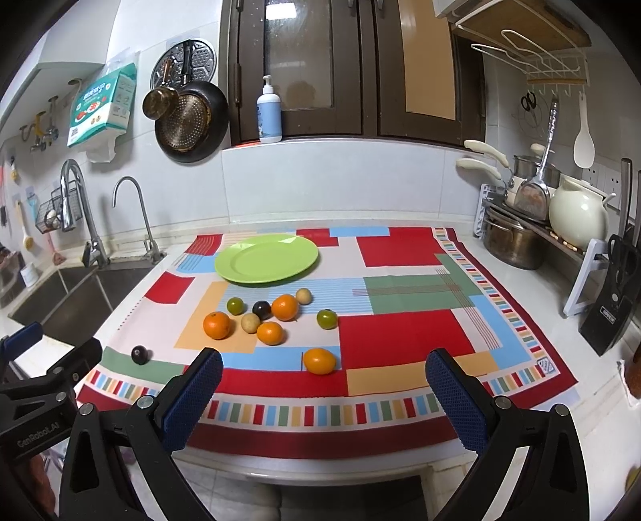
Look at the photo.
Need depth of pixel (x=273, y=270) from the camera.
48 cm
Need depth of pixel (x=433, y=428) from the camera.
20 cm
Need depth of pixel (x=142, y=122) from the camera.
46 cm
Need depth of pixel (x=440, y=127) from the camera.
56 cm
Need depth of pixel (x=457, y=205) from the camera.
62 cm
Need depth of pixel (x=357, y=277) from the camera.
46 cm
